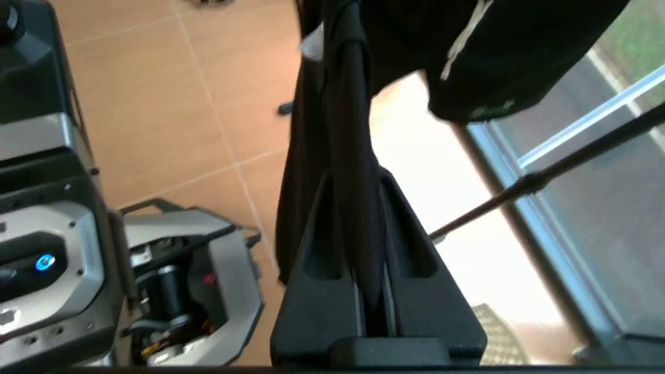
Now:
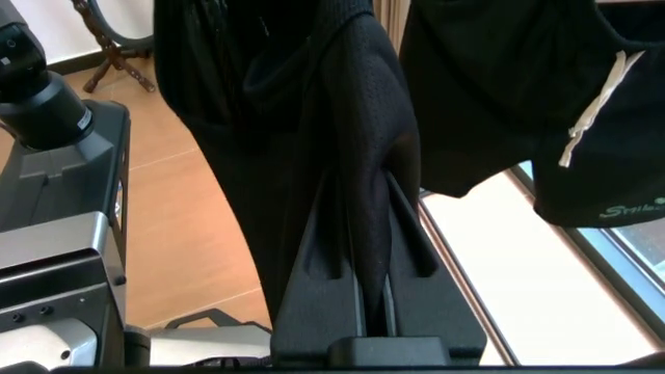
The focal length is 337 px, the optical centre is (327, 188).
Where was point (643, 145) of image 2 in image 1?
[497, 64]
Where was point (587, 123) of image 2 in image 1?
[459, 47]
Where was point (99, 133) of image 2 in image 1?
[32, 34]
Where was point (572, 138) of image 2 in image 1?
[448, 58]
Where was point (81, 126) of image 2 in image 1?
[11, 25]
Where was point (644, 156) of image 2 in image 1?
[498, 72]
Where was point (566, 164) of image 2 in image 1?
[445, 78]
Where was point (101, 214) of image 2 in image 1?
[63, 115]
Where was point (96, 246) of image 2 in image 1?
[68, 144]
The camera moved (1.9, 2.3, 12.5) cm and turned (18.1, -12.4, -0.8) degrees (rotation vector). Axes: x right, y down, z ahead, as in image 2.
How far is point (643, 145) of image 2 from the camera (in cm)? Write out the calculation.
Match in image 1: (497, 64)
Lens distortion: too large to triangulate
Depth ~ 43.0 cm
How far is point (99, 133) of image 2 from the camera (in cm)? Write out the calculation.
Match in image 1: (32, 34)
Lens distortion: small
With the camera's turn undone = (32, 34) rotated by (-18.1, 12.4, 0.8) degrees = (159, 159)
Parallax in x = 159 - 99 = 60 px
Pixels from centre = 159 - 327 = -168 px
Depth = (focal length * move right - pixels from centre * move ahead) / parallax = (337 * 1.9 - (-168) * 12.5) / 60 = (640.3 - (-2100)) / 60 = 2740.3 / 60 = 45.7 cm
